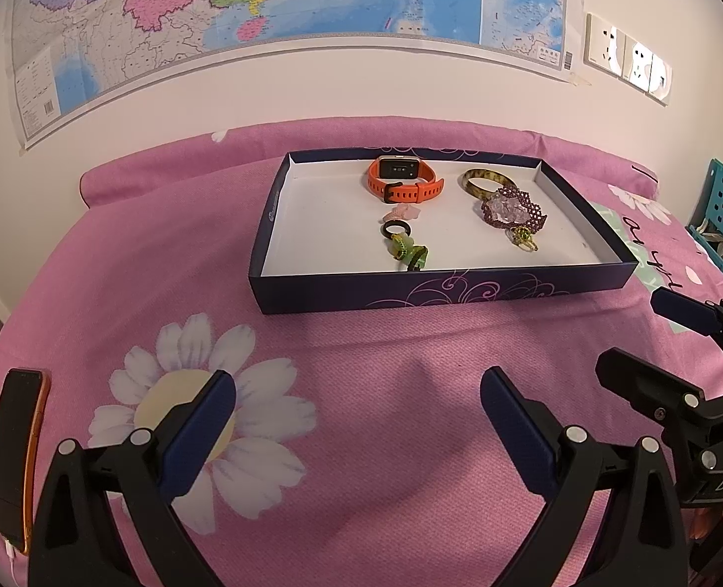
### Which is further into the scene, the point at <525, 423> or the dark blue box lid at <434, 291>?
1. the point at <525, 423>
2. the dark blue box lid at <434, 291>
2.

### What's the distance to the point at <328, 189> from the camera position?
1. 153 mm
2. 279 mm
2.

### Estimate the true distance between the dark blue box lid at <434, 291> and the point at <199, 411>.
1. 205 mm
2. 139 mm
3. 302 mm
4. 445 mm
2.

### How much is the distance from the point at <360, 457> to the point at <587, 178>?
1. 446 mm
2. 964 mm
1.

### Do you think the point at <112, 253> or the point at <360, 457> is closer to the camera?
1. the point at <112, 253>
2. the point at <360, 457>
2.

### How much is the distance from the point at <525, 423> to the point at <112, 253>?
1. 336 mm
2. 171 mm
1.

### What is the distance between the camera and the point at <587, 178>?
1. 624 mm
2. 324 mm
2.

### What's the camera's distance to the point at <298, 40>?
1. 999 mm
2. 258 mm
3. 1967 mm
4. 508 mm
2.

